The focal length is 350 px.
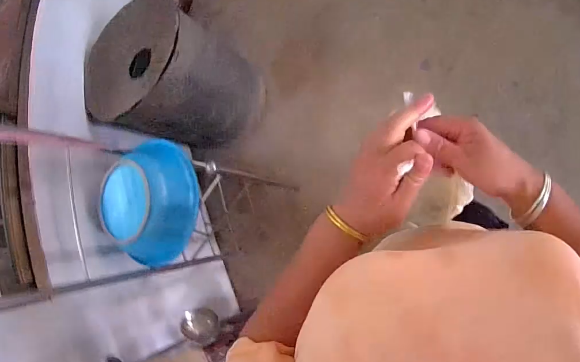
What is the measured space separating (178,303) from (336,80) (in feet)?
3.72

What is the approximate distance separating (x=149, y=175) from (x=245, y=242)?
743 millimetres

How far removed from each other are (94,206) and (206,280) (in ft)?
2.16

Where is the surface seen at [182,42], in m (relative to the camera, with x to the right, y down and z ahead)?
(-0.343, -0.441, 1.015)

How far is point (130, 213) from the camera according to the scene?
0.91 metres

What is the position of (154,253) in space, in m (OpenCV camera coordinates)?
(-0.396, 0.195, 0.956)

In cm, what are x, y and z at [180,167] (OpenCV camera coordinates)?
(-30.2, -4.5, 95.0)

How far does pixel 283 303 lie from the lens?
0.37 metres

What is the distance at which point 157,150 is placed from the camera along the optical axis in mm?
964

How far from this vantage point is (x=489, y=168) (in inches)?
11.89

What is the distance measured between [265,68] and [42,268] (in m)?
1.27

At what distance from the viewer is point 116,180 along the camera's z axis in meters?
0.94

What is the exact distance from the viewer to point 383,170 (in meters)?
0.33

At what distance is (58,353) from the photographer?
66.5 centimetres

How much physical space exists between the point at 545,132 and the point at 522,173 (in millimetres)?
1181

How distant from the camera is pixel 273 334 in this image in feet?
1.17

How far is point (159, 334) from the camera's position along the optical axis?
3.549 ft

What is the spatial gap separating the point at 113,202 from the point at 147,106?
0.30m
